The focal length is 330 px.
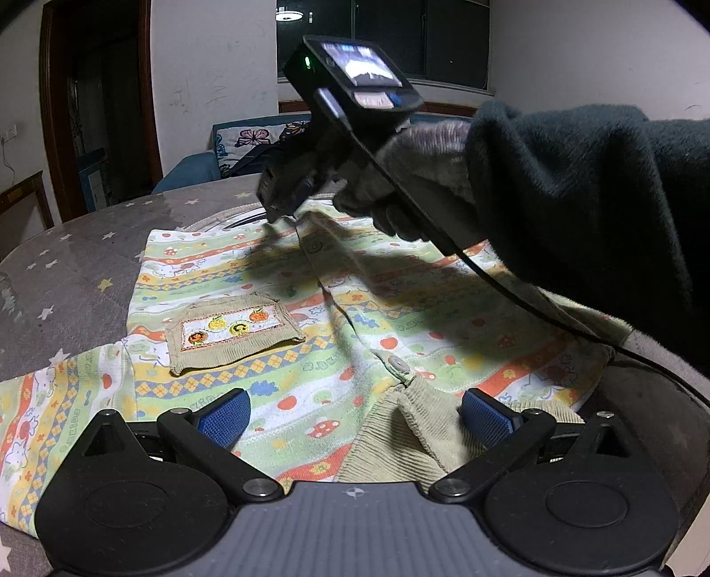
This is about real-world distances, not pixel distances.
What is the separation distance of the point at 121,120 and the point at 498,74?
3.972 metres

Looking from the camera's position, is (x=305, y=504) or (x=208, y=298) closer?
(x=305, y=504)

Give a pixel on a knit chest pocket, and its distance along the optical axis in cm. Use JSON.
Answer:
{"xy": [231, 331], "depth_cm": 20.0}

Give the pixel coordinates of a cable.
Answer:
[506, 290]

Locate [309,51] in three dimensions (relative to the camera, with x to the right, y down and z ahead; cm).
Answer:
(-3.3, -17.8, 17.1)

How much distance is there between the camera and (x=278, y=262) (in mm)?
278

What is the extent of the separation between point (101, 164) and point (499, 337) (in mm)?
3697

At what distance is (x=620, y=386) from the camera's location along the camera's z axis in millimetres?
158

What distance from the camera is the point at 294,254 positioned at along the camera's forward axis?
0.950 ft

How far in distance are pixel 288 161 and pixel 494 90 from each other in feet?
10.952

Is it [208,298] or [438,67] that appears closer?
[208,298]

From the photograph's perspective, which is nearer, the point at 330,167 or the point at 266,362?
the point at 266,362

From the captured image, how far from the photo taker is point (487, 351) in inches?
7.29

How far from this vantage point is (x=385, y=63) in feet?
0.663

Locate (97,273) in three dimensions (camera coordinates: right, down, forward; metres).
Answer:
(-0.272, -0.043, 0.267)

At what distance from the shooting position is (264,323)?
0.208 metres

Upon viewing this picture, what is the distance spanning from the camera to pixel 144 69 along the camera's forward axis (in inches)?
47.87

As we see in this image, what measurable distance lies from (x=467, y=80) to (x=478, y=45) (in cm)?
44.0

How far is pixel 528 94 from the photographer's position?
2123 mm

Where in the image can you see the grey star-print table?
[67,266]
